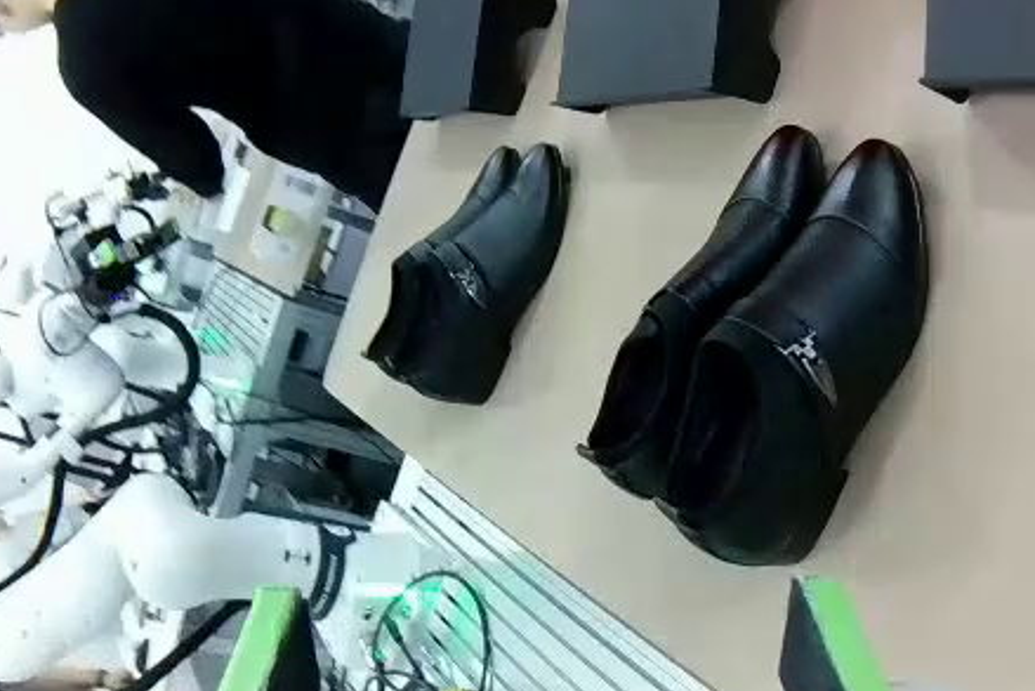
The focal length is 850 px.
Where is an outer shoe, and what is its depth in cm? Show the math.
Pixel: (486, 272)
Edges: (427, 395), (546, 144)
Span in pixels = √((546 - 427)² + (395 - 144)²) = 278 px
Real span ≈ 27.2 cm
Depth = focal length × real span / span in pixels = 850 × 27.2 / 278 = 83.2 cm
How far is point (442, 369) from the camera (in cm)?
81.0
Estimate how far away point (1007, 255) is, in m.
0.431
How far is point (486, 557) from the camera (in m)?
1.010
